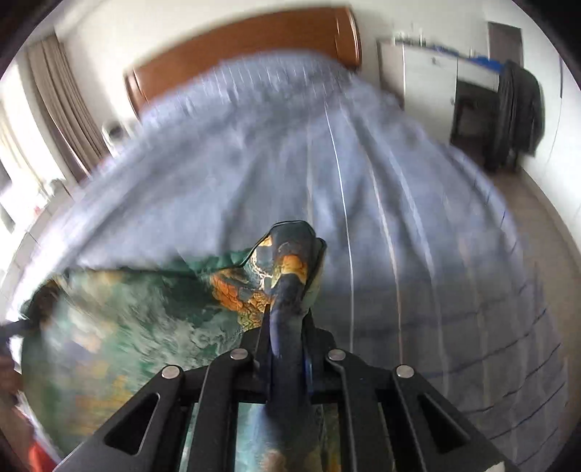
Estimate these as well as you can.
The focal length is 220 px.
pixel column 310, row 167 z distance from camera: 342 mm
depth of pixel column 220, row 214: 317 mm
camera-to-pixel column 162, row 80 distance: 1147 mm
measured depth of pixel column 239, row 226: 290 mm
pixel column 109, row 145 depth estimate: 1432 mm
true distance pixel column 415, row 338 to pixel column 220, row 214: 291 mm
